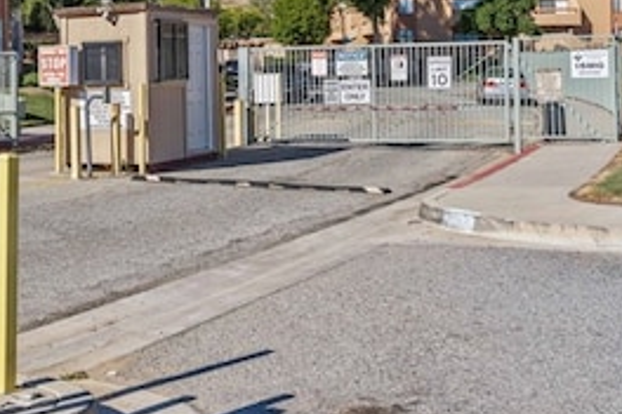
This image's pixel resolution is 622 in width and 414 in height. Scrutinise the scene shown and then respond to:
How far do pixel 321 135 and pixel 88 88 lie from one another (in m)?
7.88

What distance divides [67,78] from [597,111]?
10.4 meters

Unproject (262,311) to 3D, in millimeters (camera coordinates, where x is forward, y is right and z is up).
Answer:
(8359, -342, -727)

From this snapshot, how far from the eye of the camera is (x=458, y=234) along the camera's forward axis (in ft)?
40.4

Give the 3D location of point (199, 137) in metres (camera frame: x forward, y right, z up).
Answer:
(19.83, -1.89, 1.17)

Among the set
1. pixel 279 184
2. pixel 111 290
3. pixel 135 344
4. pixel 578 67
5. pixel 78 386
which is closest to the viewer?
pixel 78 386

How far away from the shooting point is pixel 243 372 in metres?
6.73

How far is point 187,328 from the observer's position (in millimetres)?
7876

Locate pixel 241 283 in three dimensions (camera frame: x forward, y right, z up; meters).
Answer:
(9.51, -0.56, -0.60)

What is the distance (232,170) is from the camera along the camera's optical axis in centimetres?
1845

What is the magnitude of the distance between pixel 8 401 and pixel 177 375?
51.4 inches

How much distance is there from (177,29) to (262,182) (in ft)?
11.2

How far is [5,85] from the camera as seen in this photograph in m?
23.8

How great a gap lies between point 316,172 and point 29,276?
919 centimetres

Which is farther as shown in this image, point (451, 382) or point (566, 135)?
point (566, 135)

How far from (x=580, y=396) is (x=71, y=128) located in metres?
12.5

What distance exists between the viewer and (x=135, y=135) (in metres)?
17.7

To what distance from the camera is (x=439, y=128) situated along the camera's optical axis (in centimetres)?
2435

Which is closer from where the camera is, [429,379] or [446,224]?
[429,379]

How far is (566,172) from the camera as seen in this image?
17013 millimetres

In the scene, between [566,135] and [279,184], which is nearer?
[279,184]

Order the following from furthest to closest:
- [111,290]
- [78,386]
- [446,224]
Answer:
[446,224], [111,290], [78,386]

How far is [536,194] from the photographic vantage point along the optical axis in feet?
47.5
